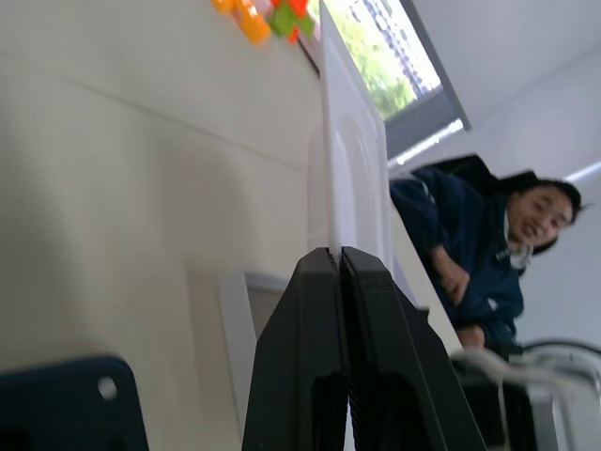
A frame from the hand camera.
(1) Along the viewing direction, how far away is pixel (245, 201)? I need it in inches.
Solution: 10.8
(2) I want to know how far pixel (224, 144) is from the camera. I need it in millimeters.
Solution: 289
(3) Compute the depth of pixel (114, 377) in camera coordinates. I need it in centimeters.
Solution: 13.7
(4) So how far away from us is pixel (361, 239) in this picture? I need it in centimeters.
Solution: 15.9
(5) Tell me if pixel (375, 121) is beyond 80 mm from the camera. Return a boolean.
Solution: True
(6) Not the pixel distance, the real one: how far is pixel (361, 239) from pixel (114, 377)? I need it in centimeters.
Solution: 11.0
